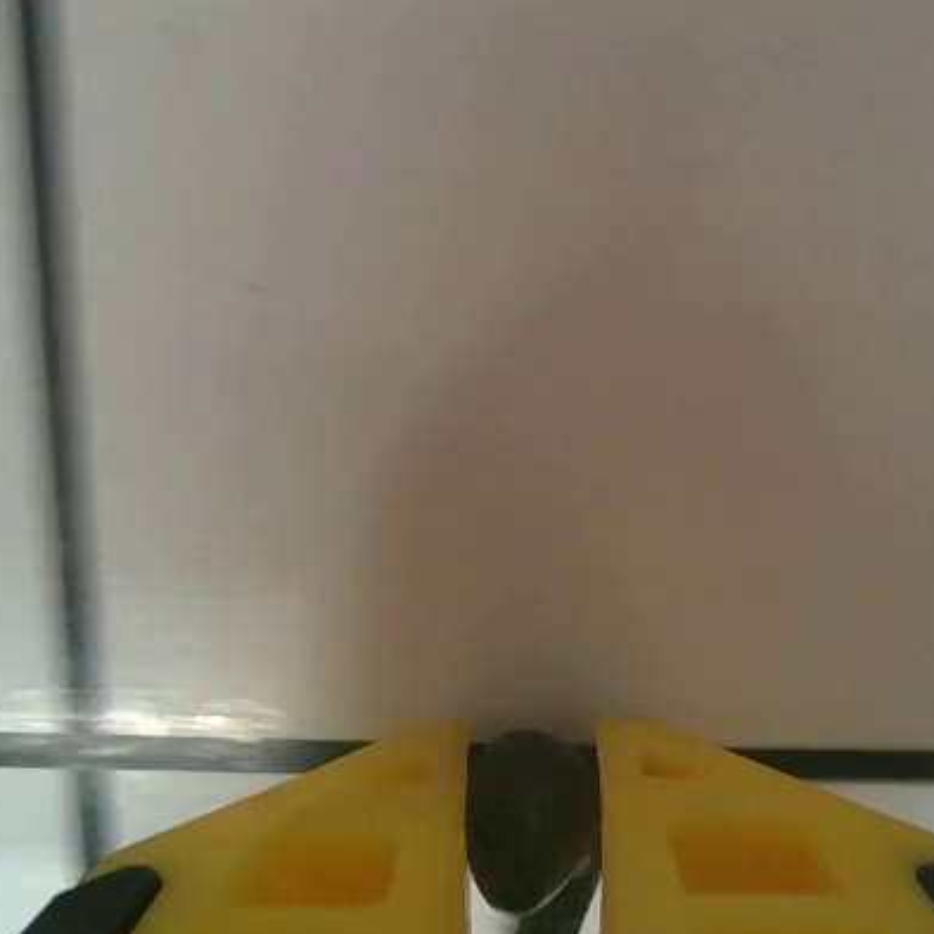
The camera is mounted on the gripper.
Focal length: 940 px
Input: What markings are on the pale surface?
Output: Dark straight lines cross near its left and bottom edges.
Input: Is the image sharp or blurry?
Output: Soft and somewhat blurry.
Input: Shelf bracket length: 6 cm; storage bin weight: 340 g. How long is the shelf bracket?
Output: 6 cm
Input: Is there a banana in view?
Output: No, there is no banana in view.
